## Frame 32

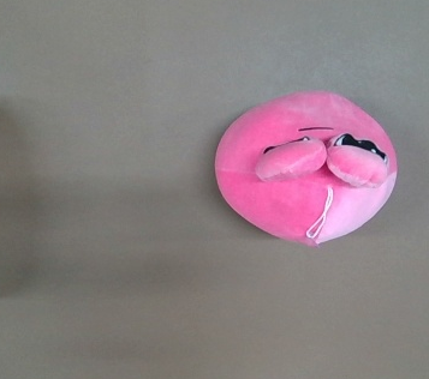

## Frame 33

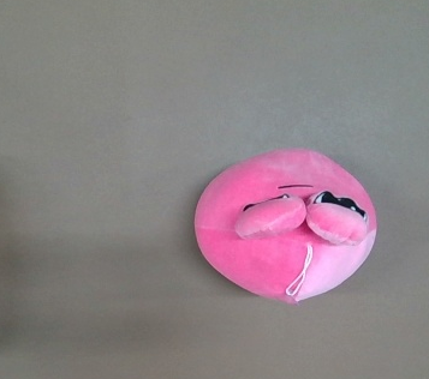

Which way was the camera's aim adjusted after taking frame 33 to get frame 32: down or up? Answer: down
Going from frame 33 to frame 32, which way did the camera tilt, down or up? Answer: down
